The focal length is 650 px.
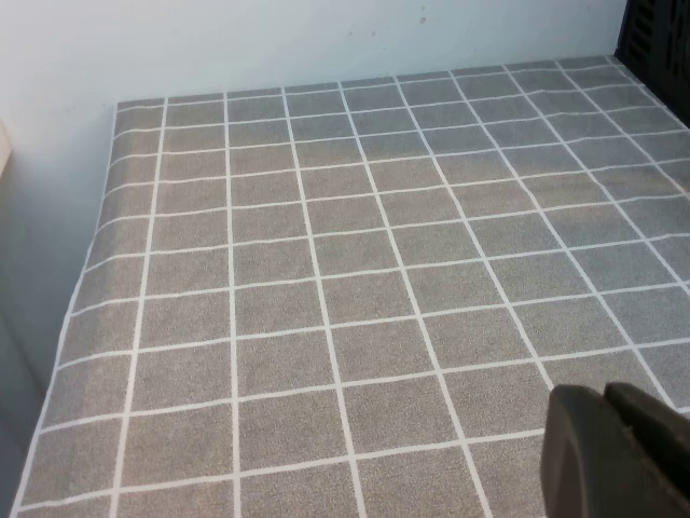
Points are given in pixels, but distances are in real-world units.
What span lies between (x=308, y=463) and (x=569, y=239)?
22.1 cm

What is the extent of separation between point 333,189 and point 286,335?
0.141 m

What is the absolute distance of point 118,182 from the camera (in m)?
0.468

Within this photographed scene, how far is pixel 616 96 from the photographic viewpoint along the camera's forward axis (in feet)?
1.797

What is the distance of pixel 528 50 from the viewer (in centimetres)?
60.0

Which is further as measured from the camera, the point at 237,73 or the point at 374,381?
the point at 237,73

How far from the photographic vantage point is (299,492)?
11.08 inches

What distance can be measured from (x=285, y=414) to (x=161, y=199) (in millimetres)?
207

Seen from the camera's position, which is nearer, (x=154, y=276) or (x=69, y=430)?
(x=69, y=430)

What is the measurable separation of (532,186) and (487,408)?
0.643 feet

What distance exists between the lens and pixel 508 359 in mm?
335

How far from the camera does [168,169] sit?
480mm

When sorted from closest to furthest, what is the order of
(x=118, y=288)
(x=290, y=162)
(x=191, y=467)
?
1. (x=191, y=467)
2. (x=118, y=288)
3. (x=290, y=162)

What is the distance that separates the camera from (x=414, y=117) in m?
0.532

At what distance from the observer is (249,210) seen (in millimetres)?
439

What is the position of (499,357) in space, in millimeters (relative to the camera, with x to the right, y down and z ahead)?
(82, 46, 336)

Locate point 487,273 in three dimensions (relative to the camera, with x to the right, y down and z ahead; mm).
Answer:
(87, 4, 385)

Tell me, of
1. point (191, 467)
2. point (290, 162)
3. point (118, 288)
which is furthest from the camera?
point (290, 162)

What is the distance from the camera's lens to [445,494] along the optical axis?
10.98 inches

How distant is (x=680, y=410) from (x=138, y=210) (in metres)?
0.341

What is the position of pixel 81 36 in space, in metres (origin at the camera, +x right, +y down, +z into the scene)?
(-0.208, -0.186, 0.526)

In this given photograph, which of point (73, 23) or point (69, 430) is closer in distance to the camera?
point (69, 430)
